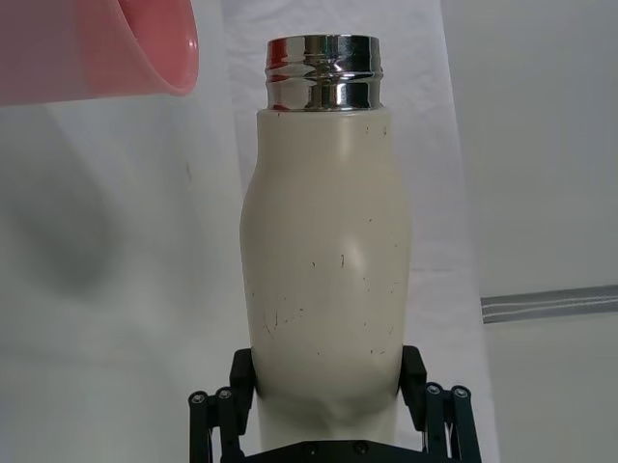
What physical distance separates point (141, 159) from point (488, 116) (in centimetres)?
67.7

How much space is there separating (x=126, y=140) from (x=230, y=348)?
23.4 cm

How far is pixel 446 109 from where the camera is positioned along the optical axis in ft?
1.781

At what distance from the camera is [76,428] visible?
0.591ft

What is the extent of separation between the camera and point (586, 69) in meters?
0.701

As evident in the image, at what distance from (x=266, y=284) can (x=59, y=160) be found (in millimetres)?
135

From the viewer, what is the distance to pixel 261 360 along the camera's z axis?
6.03 inches

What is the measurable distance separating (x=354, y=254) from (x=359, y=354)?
0.042 metres

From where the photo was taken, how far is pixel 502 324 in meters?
0.743

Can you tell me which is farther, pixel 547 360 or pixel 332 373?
pixel 547 360

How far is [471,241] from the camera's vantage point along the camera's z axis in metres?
0.536

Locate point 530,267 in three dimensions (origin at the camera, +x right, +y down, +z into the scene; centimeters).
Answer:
(42.4, 5.9, 73.3)

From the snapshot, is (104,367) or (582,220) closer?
(104,367)

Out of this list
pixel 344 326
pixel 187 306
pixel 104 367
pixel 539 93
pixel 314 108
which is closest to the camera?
pixel 314 108

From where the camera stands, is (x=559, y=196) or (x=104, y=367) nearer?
(x=104, y=367)

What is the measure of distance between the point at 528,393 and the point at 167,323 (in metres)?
0.745

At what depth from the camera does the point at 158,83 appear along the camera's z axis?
12.8cm

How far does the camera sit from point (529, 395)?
2.427 feet

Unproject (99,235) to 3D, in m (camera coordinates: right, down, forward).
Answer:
(-0.121, -0.001, 0.215)

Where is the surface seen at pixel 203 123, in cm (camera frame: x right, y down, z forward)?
(-11.4, -11.9, 39.8)

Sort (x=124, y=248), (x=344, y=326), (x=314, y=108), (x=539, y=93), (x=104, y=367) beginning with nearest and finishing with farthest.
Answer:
(x=314, y=108)
(x=344, y=326)
(x=104, y=367)
(x=124, y=248)
(x=539, y=93)

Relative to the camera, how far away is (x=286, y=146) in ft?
0.402

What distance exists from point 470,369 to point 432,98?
39.1 centimetres
